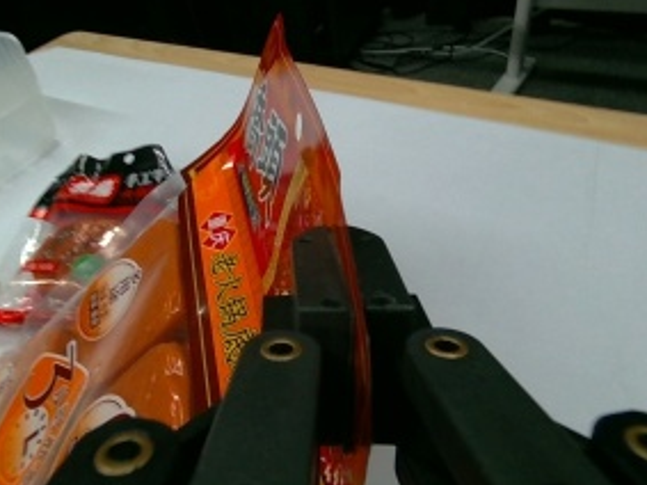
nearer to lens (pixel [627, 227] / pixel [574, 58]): pixel [627, 227]
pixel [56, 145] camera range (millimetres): 428
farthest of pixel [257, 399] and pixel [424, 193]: pixel [424, 193]
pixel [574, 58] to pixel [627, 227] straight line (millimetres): 1755
